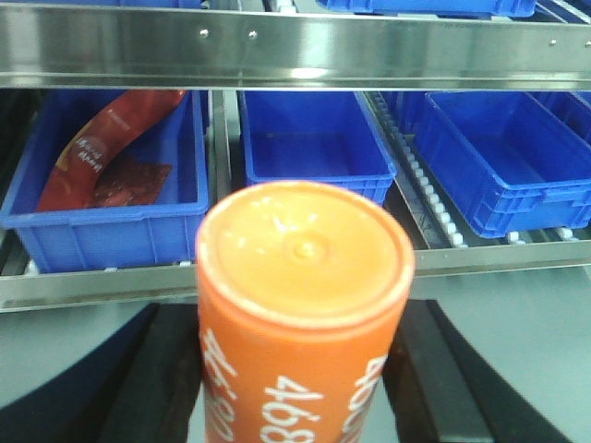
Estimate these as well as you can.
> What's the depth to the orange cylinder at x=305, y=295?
8.6 centimeters
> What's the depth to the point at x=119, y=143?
112.4 centimeters
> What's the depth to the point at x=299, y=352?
8.3 centimeters
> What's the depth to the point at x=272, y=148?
135.5 centimeters
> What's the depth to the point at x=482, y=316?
126.6 centimeters
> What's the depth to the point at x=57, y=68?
53.7 centimeters
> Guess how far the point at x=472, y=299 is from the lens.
131.1 centimeters
